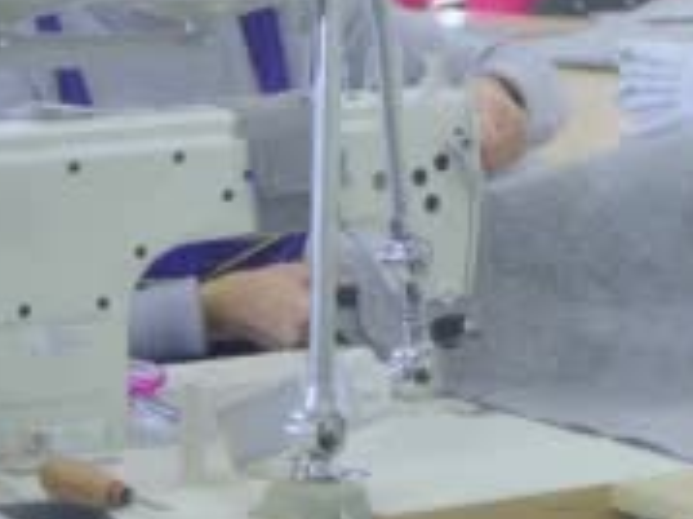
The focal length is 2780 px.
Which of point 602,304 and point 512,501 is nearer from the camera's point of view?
point 512,501

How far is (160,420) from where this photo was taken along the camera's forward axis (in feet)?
6.24

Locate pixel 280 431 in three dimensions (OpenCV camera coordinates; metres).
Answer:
(-0.04, 0.11, 1.81)

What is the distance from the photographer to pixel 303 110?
188cm

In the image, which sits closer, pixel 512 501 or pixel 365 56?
pixel 512 501

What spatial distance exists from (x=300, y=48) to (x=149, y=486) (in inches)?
32.0

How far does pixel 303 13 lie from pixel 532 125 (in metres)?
0.82

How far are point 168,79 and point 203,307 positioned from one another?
0.32 metres

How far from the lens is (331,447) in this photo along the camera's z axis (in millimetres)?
1638

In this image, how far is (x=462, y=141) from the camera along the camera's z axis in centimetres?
191

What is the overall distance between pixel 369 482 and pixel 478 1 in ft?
13.2

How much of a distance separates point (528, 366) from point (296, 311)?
0.27 meters

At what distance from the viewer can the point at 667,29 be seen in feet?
8.61

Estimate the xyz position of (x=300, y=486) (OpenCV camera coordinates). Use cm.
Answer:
(-3, 13, 161)

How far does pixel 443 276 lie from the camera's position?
6.24 ft

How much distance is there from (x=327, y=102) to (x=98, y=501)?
29cm

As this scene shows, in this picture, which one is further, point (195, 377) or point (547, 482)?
point (195, 377)

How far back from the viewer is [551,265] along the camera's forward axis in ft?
6.63

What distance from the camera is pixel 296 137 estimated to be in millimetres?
1867

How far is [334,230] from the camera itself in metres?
1.73

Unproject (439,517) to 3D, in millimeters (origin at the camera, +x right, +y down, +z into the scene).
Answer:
(55, 152, 1647)
